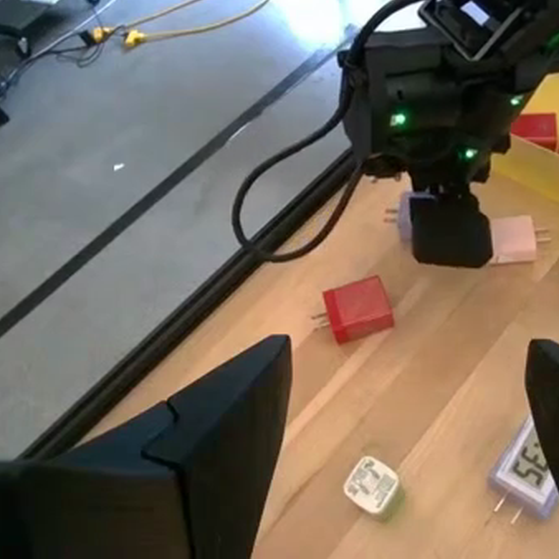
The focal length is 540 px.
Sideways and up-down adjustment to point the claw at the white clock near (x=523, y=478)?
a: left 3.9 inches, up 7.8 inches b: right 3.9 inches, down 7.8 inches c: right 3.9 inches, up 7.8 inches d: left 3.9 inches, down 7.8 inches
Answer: b
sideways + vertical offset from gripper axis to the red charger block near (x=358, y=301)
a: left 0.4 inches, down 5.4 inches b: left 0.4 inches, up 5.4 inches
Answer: a
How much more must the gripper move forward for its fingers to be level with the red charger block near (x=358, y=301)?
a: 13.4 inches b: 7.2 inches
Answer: a
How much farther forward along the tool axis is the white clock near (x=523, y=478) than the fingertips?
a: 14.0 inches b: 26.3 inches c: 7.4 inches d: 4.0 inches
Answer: c
